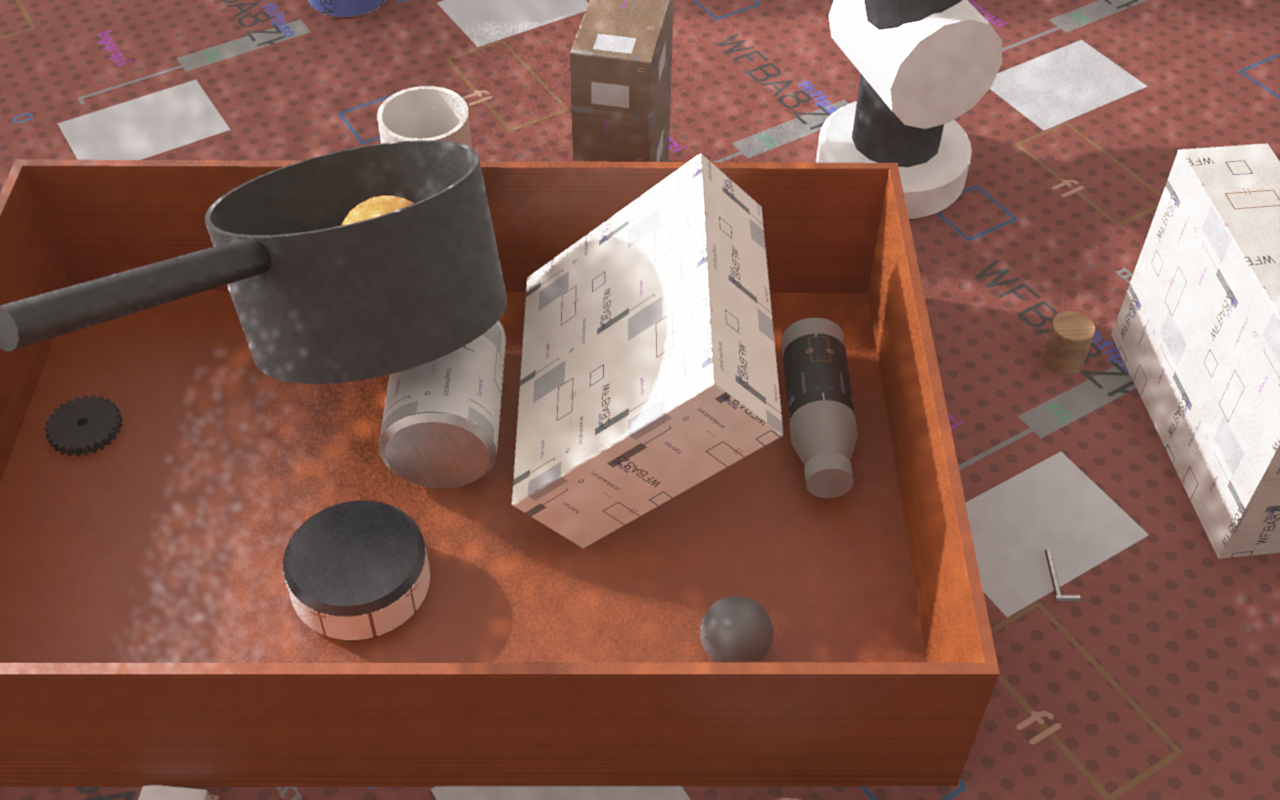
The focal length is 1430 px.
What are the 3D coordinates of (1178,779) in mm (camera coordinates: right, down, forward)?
(303, 213, 802)

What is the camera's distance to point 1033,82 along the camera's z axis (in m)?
1.24

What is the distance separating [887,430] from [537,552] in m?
0.25

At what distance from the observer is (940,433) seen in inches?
32.00

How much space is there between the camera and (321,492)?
3.044 ft

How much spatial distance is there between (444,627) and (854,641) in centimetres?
24.7

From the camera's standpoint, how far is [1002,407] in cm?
98.7

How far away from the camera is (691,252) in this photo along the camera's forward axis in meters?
0.87

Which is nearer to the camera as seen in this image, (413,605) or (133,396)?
(413,605)

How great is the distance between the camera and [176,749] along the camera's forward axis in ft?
2.50

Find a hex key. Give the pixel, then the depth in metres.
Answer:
(1055, 581), 0.886 metres

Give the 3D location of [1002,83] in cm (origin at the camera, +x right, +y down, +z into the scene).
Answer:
(31.5, -27.5, 123.9)

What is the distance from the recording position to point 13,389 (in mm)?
951

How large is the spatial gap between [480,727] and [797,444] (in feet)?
0.97

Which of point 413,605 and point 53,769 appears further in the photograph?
point 413,605

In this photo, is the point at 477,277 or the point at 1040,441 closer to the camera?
the point at 477,277

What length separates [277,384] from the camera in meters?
0.99

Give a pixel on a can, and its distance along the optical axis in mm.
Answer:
(357, 570), 845 mm

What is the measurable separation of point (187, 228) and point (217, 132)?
20.5 centimetres
